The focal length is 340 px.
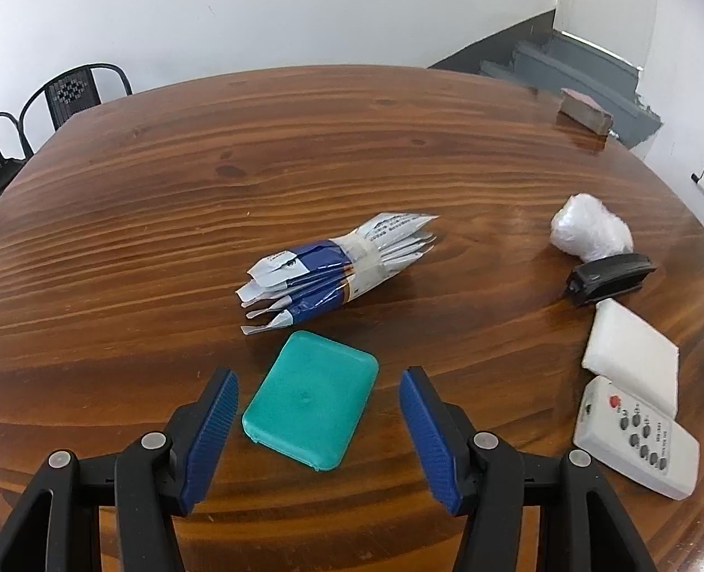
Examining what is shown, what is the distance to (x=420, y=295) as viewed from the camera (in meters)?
0.18

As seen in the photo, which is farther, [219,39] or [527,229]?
[219,39]

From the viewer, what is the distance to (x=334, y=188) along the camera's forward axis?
0.775ft

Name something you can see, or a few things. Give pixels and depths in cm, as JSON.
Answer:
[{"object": "teal case", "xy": [311, 400], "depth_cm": 12.1}]

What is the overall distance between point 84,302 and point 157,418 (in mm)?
95

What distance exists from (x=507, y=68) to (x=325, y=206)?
1951mm

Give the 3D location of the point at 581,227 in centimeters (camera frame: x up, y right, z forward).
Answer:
(3.8, 15.2, 18.5)

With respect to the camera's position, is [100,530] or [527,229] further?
[527,229]

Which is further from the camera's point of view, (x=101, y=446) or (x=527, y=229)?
(x=527, y=229)

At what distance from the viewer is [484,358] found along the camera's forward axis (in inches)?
6.08

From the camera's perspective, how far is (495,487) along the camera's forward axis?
6.0 cm

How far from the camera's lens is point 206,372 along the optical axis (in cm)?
13.9

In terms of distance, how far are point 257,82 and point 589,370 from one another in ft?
1.64

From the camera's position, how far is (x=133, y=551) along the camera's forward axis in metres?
0.04

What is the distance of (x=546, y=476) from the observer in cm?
6.6

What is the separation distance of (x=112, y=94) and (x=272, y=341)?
181.5 centimetres

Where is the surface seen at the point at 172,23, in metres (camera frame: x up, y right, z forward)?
(1.242, -0.792, 1.071)

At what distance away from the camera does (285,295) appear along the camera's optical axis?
0.14 m
